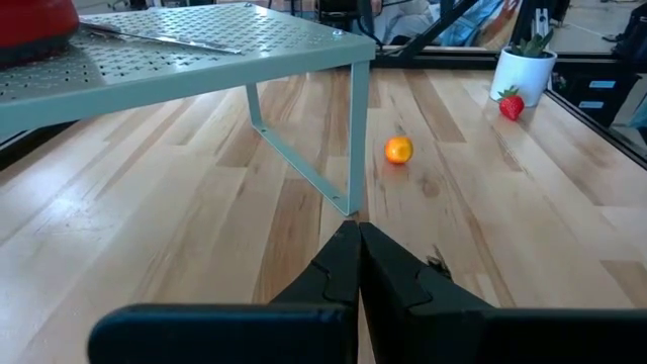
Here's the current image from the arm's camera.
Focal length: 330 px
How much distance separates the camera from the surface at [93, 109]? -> Approx. 15.0 cm
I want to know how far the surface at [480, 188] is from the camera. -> Approx. 33.8 cm
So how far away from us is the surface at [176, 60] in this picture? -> Approx. 18.2 cm
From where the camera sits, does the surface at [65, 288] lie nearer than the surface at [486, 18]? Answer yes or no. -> Yes
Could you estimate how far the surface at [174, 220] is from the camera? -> Approx. 29.9 cm
